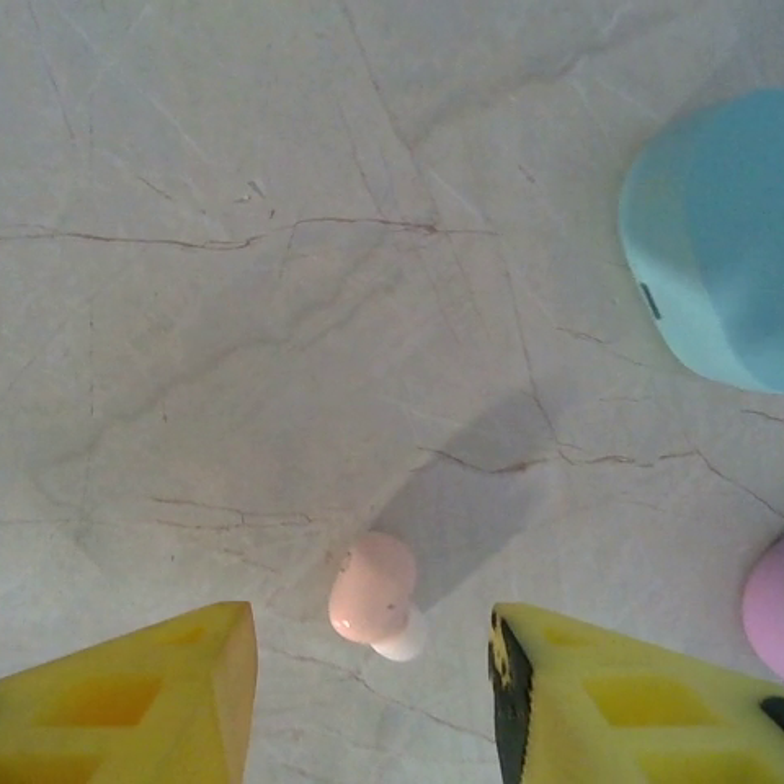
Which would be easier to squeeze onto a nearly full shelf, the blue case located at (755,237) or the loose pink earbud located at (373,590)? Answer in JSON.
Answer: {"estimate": "the loose pink earbud"}
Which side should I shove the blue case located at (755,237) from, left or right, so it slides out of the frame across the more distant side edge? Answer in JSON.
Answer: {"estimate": "right"}
